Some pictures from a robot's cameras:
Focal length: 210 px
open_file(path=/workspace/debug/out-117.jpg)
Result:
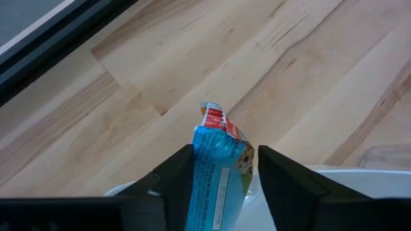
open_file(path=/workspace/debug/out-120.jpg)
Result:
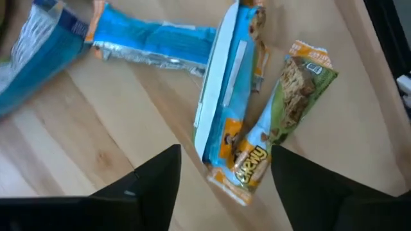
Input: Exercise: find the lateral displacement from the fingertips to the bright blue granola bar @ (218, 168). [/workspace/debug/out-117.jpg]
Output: Estimate: 0.4 centimetres to the left.
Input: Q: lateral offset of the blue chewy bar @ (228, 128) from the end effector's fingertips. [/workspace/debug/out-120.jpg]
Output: 0.6 centimetres to the right or so.
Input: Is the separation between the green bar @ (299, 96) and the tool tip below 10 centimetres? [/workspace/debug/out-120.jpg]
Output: yes
